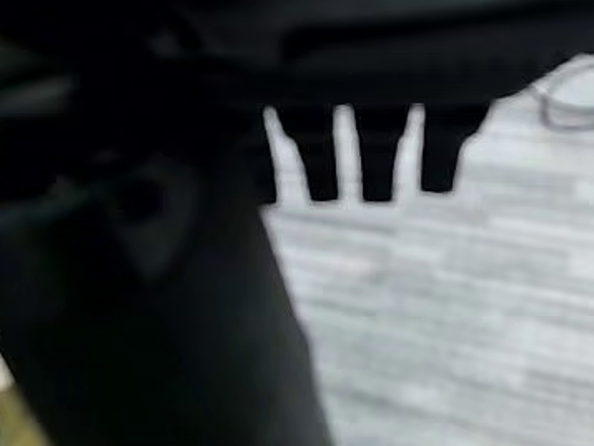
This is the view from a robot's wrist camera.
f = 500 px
3D distance between the point at column 475, row 178 and the point at column 27, row 110 (cm)	63.4
the point at column 381, row 99 distance to camera (cm)	6.6
less depth (the point at column 27, row 110 vs the point at column 475, row 178)	point at column 27, row 110
the point at column 253, row 128 camera range (cm)	8.1
the point at column 493, row 94 camera distance (cm)	6.4
